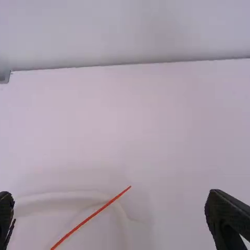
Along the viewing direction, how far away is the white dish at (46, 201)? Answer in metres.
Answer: Roughly 0.274 metres from the viewpoint.
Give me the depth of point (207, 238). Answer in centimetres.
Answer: Somewhere near 29.3 centimetres.
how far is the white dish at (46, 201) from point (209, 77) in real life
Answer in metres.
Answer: Estimated: 0.381 metres.
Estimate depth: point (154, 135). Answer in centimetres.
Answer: Looks like 36.3 centimetres.
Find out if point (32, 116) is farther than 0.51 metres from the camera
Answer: No.
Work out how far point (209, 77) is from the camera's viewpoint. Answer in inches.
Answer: I'd say 17.0 inches.
